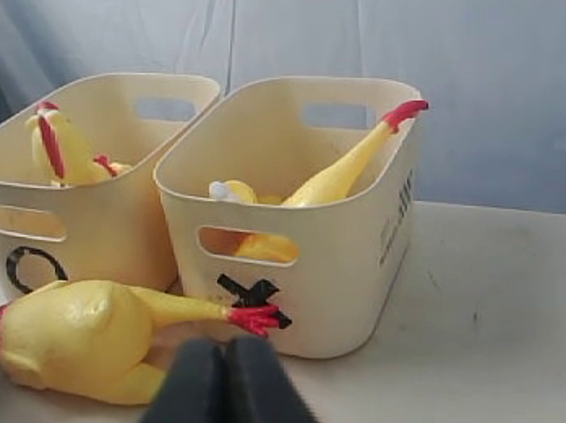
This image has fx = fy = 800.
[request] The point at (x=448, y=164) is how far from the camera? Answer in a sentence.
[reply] The range from the camera to the point at (x=448, y=164) is 37.4 inches.
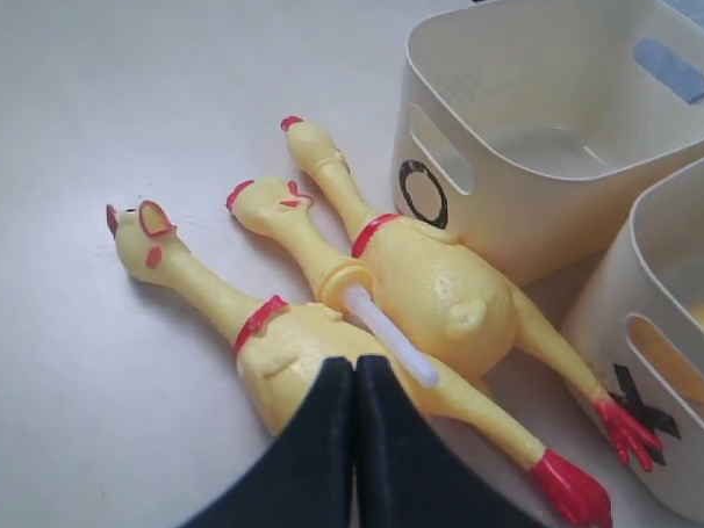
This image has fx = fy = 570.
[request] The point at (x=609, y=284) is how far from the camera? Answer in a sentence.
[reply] The range from the camera to the point at (x=609, y=284) is 13.2 inches.
